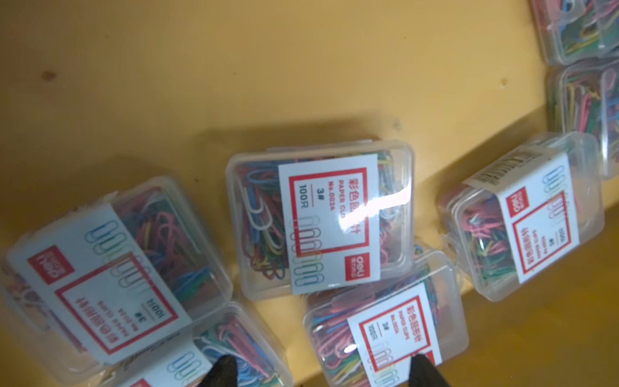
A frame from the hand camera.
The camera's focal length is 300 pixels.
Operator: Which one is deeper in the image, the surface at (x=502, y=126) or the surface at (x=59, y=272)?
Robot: the surface at (x=502, y=126)
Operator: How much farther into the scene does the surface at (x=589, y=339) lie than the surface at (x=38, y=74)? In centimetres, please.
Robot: about 2.5cm
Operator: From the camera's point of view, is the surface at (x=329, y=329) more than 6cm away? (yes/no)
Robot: yes
